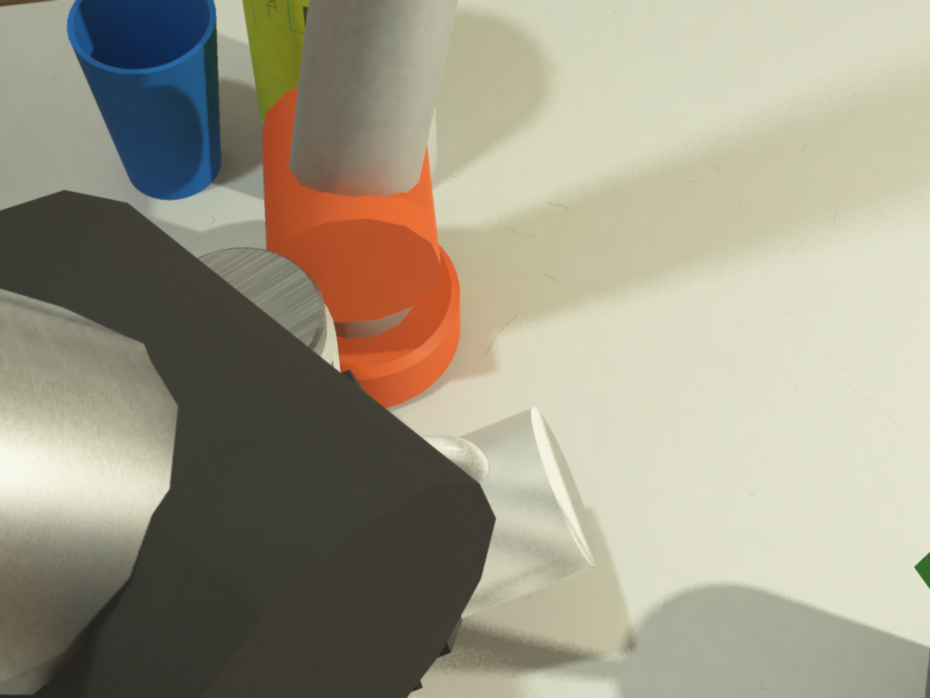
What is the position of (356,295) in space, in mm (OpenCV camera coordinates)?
(-47, -23, 750)

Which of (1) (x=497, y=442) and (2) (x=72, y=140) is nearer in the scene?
(1) (x=497, y=442)

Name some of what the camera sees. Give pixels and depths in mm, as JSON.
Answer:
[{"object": "cup", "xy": [157, 101], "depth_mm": 816}]

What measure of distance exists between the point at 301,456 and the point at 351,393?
0.118 feet

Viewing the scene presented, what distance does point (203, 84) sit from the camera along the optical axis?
0.828 metres

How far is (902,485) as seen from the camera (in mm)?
792

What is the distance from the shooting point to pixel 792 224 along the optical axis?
87.7 centimetres

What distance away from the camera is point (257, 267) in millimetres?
696

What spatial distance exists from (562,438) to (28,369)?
497 mm

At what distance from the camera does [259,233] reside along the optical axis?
0.876 metres

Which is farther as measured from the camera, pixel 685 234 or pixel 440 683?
pixel 685 234

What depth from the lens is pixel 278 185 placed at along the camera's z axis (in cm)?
73.5

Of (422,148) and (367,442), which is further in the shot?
(422,148)

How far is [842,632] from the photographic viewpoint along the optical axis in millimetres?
752

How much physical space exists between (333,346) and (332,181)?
0.068 metres

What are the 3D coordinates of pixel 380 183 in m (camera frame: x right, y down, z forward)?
(-0.035, -0.068, 0.709)

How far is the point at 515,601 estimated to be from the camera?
76.1 centimetres

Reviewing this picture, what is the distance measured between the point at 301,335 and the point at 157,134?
20.7cm
